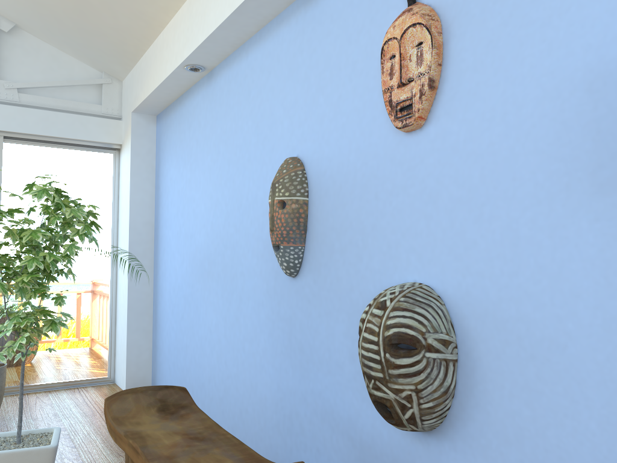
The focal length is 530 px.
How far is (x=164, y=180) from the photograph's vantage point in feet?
13.5

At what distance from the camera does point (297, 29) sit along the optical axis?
2.42 meters

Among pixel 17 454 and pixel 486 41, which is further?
pixel 17 454

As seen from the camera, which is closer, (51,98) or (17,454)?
(17,454)

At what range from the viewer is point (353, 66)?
6.70ft

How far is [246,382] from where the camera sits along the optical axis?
2.76 m

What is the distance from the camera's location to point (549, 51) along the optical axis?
52.5 inches

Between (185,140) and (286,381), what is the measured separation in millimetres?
1996

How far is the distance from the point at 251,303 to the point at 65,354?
7.81ft

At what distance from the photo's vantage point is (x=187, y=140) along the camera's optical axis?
12.1ft

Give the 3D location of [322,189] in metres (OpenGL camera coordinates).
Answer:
(0.06, 0.17, -2.20)

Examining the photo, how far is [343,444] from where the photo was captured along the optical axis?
2.02 meters

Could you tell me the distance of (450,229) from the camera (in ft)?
5.23

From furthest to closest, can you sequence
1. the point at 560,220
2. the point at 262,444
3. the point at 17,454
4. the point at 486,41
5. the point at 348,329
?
the point at 262,444 > the point at 17,454 > the point at 348,329 > the point at 486,41 > the point at 560,220

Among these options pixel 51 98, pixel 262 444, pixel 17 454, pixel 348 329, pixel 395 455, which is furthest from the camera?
pixel 51 98

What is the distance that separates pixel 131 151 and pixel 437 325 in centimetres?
336

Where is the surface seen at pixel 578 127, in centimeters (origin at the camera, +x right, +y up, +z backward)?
(64, 25, -126)

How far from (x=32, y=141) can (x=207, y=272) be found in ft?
6.84

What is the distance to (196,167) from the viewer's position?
11.5 feet

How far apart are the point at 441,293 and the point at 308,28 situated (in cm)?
136

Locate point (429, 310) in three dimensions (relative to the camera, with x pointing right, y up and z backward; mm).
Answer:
(355, -233, -1569)

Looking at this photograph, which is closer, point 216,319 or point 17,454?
point 17,454

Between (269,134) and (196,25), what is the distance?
88 cm
